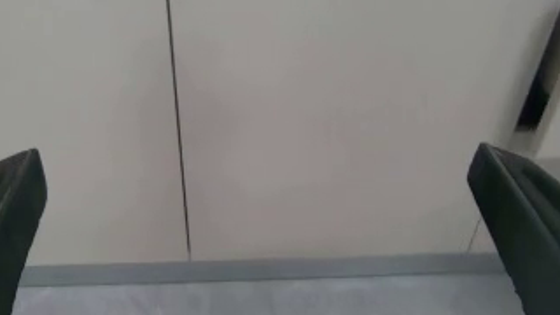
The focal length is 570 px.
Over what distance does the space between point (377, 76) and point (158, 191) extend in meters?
0.32

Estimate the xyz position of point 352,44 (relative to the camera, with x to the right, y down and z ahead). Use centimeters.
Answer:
(7.9, -12.5, 64.4)

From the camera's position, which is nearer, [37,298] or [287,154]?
[287,154]

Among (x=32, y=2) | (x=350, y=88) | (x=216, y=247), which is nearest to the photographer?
(x=32, y=2)

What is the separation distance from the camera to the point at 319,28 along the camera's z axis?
62.8 cm

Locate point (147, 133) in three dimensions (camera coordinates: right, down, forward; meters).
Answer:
(-0.162, -0.030, 0.684)

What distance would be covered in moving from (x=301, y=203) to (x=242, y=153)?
0.13 m

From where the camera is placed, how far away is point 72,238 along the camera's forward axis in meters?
0.78

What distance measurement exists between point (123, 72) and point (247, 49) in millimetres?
142

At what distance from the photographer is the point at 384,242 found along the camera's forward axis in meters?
0.87

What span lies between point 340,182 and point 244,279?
28.2cm

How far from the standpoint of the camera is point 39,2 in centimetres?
56.2

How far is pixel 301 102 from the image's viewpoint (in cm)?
68.6

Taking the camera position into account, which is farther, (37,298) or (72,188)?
(37,298)

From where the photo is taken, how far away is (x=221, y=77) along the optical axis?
25.55 inches

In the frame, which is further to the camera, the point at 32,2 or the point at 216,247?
the point at 216,247

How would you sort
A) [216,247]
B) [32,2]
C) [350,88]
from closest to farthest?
[32,2] < [350,88] < [216,247]

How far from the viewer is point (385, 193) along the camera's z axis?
0.80 metres

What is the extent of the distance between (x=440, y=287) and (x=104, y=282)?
568mm

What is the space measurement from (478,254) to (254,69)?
551 millimetres

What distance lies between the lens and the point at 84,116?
2.145 feet

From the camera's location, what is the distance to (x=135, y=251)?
0.81 m

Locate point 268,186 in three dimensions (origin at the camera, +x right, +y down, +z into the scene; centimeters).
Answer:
(-1.6, 3.9, 76.7)
